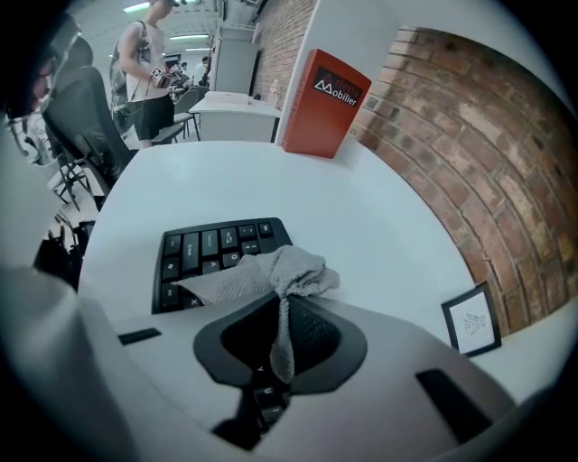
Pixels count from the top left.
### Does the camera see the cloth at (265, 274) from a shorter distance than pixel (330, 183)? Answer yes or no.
Yes.

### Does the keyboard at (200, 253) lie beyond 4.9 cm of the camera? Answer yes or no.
Yes.

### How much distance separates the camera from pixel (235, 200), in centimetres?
19.1 cm.

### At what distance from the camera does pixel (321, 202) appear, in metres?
0.244 m.

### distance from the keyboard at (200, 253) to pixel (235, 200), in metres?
0.097 m.

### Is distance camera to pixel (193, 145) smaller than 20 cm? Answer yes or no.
No.

